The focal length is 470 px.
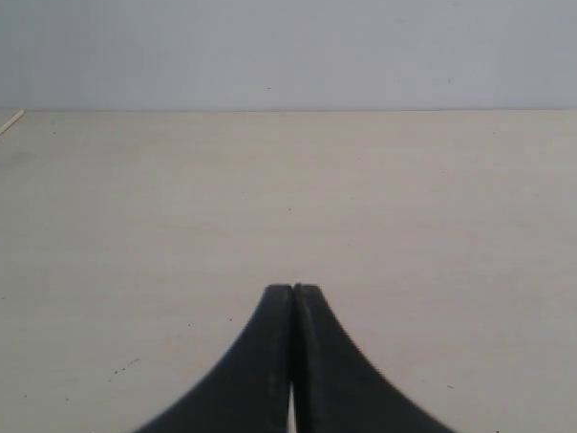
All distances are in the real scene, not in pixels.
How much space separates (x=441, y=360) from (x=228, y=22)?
49.4cm

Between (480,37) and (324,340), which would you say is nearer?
(324,340)

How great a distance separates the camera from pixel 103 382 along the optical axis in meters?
0.32

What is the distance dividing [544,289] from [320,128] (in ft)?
1.14

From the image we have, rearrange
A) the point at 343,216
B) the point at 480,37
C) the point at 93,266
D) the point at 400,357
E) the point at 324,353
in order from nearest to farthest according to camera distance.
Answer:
the point at 324,353 → the point at 400,357 → the point at 93,266 → the point at 343,216 → the point at 480,37

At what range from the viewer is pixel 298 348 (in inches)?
3.84

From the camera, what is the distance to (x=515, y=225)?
0.45m

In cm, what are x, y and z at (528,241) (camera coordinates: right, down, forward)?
(21.9, 2.2, 43.1)

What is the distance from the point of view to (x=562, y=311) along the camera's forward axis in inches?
14.27

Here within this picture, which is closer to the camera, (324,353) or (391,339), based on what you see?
(324,353)

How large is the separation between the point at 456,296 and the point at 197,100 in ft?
1.54

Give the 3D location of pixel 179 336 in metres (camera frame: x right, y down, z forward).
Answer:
(-0.079, 0.086, 0.346)

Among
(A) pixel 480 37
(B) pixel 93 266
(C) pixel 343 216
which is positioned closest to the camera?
(B) pixel 93 266

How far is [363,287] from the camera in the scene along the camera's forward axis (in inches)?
15.15

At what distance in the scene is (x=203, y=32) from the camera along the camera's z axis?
0.63m

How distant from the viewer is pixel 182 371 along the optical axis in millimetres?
323

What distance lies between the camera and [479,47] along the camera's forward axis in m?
0.63

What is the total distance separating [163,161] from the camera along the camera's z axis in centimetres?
56.0

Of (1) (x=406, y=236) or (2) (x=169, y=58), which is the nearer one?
(1) (x=406, y=236)

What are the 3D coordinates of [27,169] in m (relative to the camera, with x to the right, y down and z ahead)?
(-0.299, -0.054, 0.544)

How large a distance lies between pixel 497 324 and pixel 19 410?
0.33m

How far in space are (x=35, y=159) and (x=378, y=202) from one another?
1.332ft

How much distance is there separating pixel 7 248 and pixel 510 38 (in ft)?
2.10
